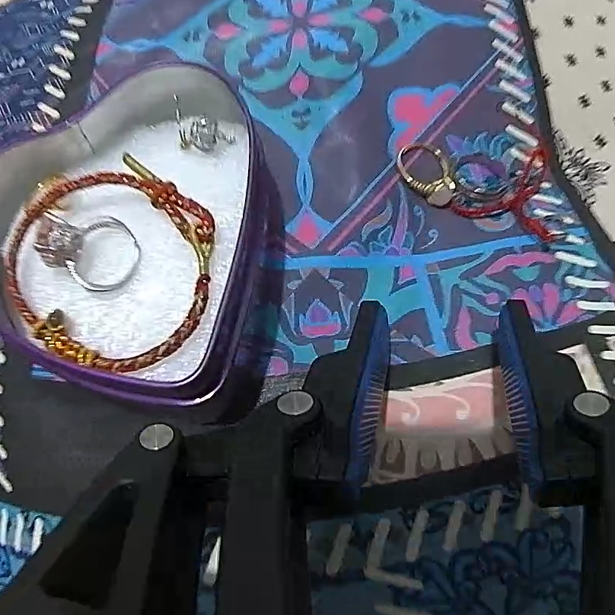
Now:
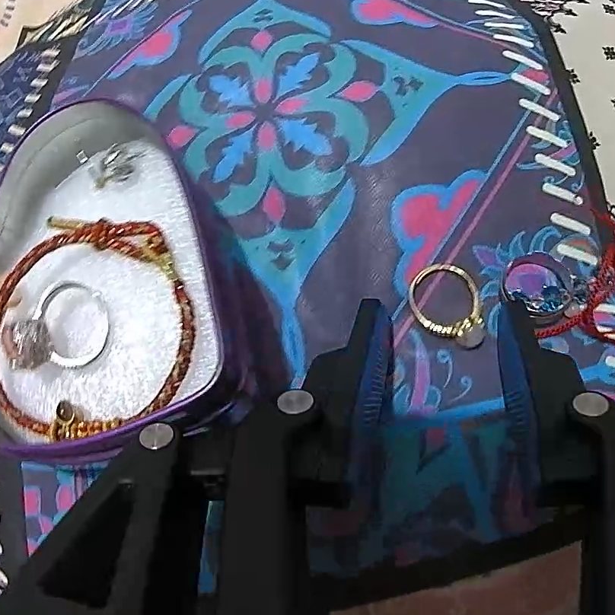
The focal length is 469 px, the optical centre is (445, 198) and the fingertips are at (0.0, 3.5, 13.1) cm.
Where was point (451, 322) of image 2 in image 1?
[426, 184]
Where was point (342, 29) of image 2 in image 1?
out of view
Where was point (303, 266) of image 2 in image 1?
[317, 126]
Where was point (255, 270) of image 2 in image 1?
[278, 132]
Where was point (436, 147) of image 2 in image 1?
[426, 62]
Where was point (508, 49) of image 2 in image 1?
[488, 6]
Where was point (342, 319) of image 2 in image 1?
[343, 168]
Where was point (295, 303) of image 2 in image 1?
[309, 154]
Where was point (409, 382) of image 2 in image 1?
[392, 225]
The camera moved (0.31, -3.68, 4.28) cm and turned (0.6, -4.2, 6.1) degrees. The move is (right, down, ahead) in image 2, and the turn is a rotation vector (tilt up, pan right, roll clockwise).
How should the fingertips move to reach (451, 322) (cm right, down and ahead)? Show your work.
Same point in image 1: (426, 184)
Lens distortion: small
Corrected for the turn = (426, 184) rotated by (-0.6, 4.2, -6.1) degrees = (459, 189)
Parallax in y = 189 − 322 = -133 px
Pixels from centre = 189 − 198 = -9 px
Depth = (focal length × move down − pixels from centre × move ahead) / parallax = (469 × (-3.68) − (-9) × 4.28) / (-133) = (-1725.92 − (-38.52)) / (-133) = -1687.4 / (-133) = 12.7 cm
Right of the camera = (x − centre x) × depth / focal length = (451 − 445) × 12.7 / 469 = 0.2 cm
Down from the camera = (y − centre y) × depth / focal length = (322 − 198) × 12.7 / 469 = 3.4 cm
Offset = (right, down, depth) − fingertips = (0.2, 3.4, 12.7) − (0.0, 3.5, 13.1) = (0.2, -0.1, -0.4) cm
Is that point where the fingertips would close? yes
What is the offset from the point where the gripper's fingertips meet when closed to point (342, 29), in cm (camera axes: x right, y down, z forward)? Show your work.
Same point in image 1: out of view, so can't triangulate
Depth by eye ≈ 15.9 cm
Right of the camera ≈ -3.7 cm
Down from the camera ≈ -6.1 cm
Offset = (right, down, depth) − fingertips = (-3.7, -6.1, 15.9) − (0.0, 3.5, 13.1) = (-3.7, -9.6, 2.8) cm
Is that point where the fingertips would close? no
